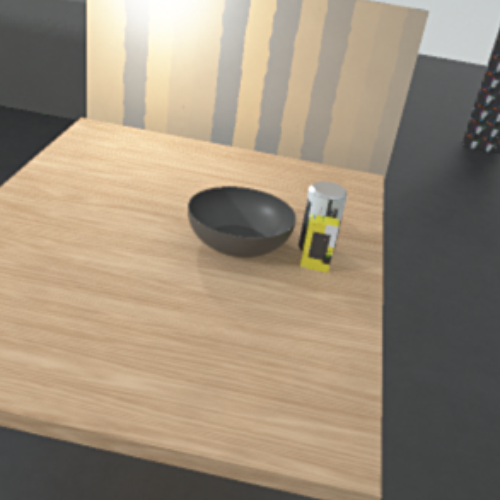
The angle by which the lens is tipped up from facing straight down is 60 degrees.
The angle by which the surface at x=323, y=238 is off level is 90 degrees.
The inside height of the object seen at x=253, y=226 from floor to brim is 6 cm.
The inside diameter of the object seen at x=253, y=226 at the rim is 19 cm.
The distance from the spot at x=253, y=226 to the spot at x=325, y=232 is 17 cm.
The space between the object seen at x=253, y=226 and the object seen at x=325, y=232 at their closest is 2 cm.
